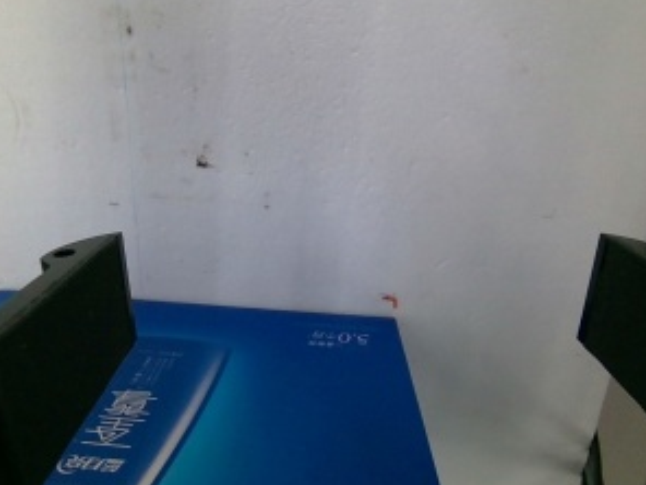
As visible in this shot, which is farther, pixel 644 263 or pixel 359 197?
pixel 359 197

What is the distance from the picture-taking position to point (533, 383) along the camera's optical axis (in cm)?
30.0

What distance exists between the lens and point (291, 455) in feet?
0.575

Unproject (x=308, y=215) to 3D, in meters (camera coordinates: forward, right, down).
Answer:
(0.268, -0.008, -0.015)

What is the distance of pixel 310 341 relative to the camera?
254 millimetres

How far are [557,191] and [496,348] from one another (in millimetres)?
101

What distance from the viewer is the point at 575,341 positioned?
291 millimetres

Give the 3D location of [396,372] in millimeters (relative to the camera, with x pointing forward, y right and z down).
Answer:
(232, 36, 63)

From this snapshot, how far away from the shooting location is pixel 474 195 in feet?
0.864

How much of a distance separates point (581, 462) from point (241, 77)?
0.326m

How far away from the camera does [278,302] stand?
285mm

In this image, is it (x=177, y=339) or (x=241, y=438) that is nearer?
(x=241, y=438)

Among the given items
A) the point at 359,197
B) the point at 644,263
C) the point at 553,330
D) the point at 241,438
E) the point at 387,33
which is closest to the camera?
the point at 644,263

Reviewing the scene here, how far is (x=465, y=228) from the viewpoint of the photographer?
269 millimetres

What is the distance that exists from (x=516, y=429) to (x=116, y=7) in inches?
13.44

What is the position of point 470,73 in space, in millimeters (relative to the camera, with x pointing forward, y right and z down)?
(244, 76, -87)

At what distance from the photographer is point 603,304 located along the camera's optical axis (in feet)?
0.303

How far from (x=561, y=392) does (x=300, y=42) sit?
0.262 metres

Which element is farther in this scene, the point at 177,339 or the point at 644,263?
the point at 177,339

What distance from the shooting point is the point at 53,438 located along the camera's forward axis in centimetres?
7.2

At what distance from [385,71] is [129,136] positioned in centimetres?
14.1

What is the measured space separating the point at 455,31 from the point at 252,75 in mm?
105

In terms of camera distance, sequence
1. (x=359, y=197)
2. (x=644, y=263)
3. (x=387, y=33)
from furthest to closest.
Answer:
(x=359, y=197)
(x=387, y=33)
(x=644, y=263)
